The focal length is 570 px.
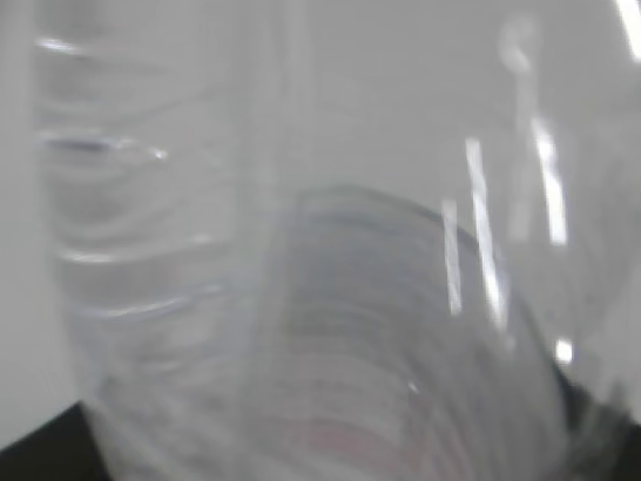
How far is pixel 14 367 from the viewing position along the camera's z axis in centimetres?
39.3

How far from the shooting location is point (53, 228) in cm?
41.5

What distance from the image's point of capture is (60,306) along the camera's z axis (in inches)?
15.85

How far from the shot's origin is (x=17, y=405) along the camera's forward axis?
0.386m

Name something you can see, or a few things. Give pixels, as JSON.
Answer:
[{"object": "bottle", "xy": [311, 300]}]

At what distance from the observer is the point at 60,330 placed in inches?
15.73

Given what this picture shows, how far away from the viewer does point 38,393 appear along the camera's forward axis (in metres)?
0.388

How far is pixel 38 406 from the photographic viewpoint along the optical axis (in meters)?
0.386
